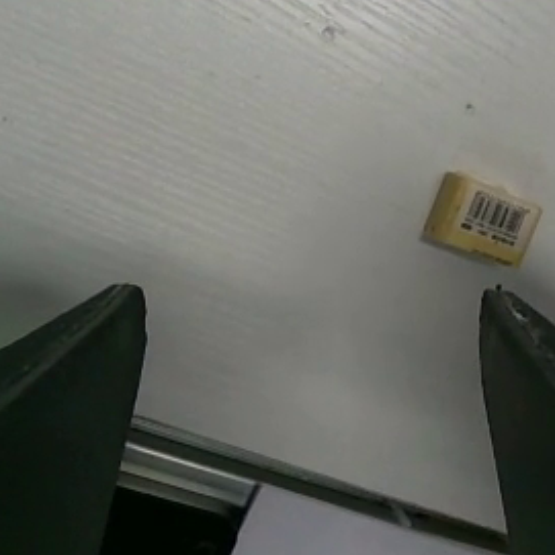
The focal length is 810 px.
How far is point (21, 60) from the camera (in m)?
0.22
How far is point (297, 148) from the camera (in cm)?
24.9
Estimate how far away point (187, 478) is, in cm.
25.9
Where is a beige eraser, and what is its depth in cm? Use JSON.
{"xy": [480, 220], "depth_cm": 25.9}
